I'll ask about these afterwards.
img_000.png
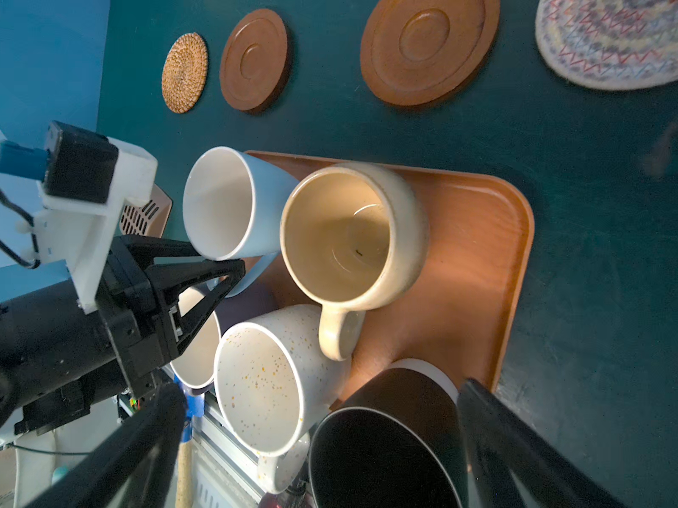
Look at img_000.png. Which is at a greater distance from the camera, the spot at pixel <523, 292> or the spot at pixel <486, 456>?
spot at pixel <523, 292>
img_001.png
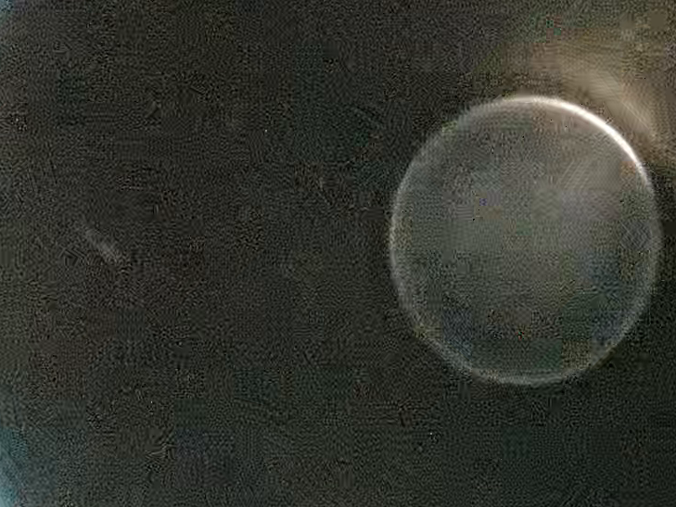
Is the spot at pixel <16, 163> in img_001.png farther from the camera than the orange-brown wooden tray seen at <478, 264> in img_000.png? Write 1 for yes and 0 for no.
0
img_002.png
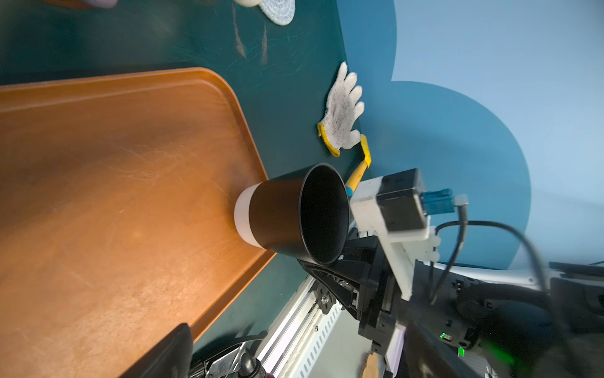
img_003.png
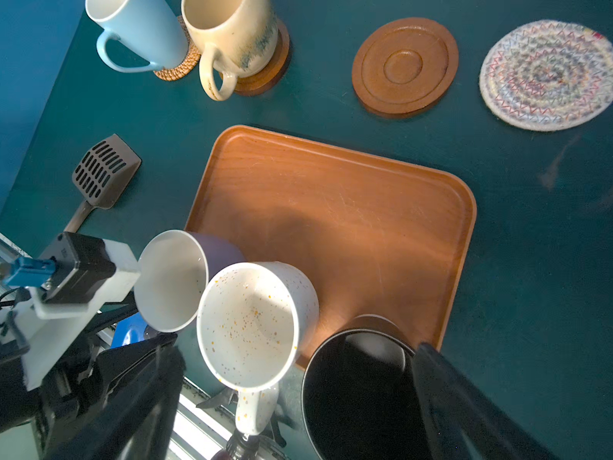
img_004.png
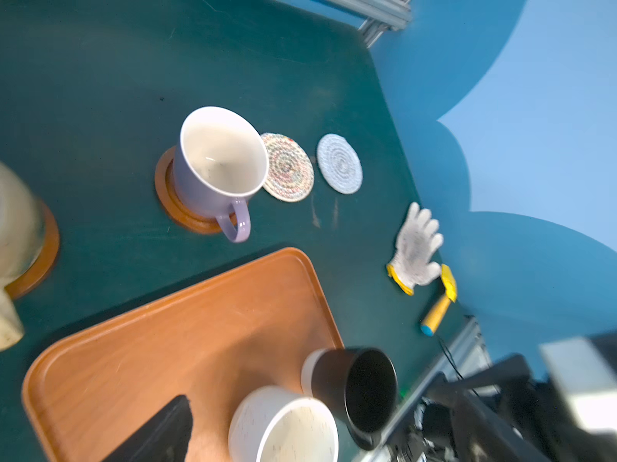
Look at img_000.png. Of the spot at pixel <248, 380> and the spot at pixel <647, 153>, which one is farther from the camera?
spot at pixel <248, 380>
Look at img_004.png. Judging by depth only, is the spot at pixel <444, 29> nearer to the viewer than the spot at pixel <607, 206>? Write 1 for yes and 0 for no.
0
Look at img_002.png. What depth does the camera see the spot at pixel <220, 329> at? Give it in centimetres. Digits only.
24
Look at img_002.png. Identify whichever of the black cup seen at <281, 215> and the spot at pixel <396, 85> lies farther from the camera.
spot at pixel <396, 85>
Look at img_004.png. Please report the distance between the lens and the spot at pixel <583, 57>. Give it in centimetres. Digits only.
42
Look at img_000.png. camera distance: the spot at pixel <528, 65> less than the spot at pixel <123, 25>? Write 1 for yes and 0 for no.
1
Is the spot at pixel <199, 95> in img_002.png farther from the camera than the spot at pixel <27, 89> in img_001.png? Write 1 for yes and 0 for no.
1
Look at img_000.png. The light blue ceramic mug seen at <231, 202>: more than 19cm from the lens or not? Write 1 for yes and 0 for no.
1
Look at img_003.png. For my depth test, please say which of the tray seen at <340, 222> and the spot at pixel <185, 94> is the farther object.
spot at pixel <185, 94>
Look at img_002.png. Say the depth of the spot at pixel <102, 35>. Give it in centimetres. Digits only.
17
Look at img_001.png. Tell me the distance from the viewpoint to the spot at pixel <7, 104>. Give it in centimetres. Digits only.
5
